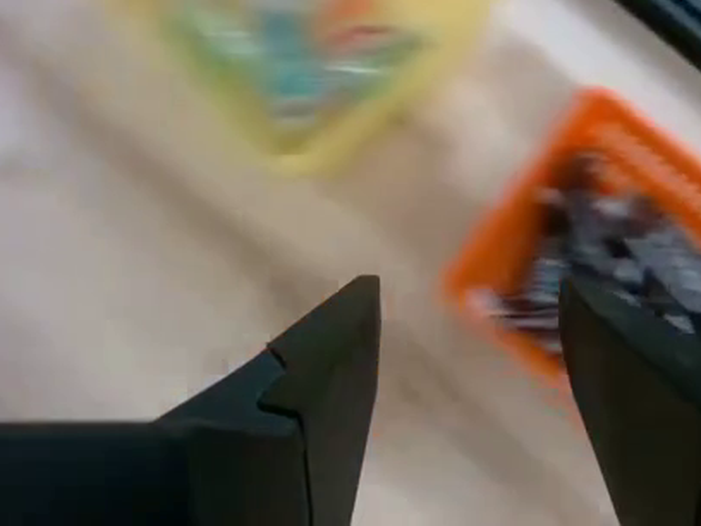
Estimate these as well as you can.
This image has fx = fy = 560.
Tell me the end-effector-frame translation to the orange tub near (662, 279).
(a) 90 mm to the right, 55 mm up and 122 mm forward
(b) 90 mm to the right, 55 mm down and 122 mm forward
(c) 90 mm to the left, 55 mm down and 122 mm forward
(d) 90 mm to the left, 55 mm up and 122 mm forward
b
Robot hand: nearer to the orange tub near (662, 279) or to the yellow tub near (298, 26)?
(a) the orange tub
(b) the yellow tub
a
